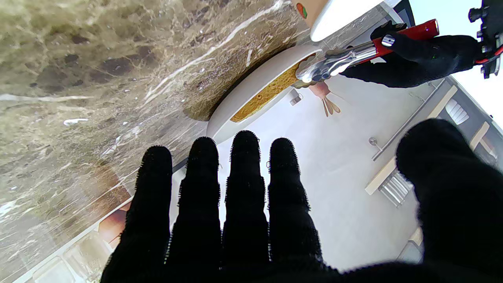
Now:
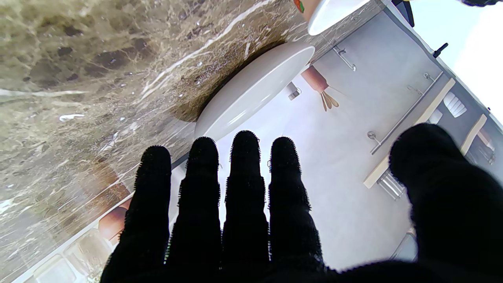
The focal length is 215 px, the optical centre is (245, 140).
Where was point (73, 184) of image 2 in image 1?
[74, 187]
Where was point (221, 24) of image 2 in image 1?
[224, 32]
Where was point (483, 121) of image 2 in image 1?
[486, 128]
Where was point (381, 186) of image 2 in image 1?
[383, 193]
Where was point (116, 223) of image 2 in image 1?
[116, 226]
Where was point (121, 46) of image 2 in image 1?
[125, 53]
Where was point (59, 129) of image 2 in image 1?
[63, 132]
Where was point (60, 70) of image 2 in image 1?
[66, 76]
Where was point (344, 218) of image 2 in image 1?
[345, 225]
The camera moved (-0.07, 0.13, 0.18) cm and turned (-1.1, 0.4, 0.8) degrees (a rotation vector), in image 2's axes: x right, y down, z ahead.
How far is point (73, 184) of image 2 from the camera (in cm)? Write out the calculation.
In image 1: (74, 187)
Lens distortion: small
Corrected for the turn = (74, 187) rotated by (1.1, -0.4, -0.8) degrees = (73, 185)
Disparity in y = 185 - 184 = 1 px, too small to triangulate
Depth ~ 24.2 cm
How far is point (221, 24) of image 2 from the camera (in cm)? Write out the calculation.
In image 1: (224, 32)
Lens distortion: small
Corrected for the turn = (224, 32) rotated by (1.1, -0.4, -0.8) degrees = (221, 27)
Disparity in y = 27 - 24 = 3 px, too small to triangulate
Depth ~ 17.1 cm
